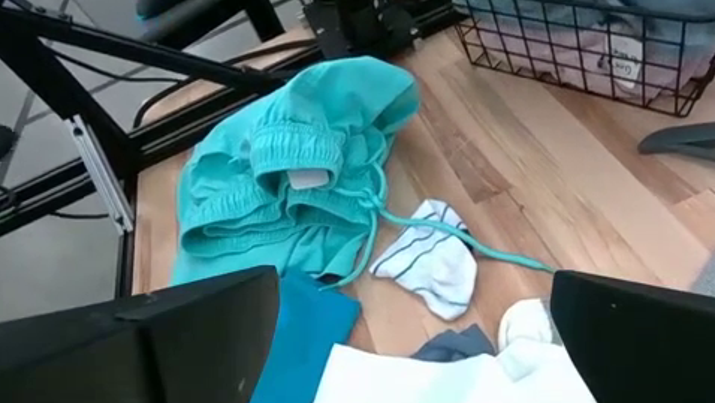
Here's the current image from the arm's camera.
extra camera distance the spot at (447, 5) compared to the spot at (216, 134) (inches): 3.8
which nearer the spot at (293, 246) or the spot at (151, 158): spot at (293, 246)
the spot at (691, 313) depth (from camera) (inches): 2.7
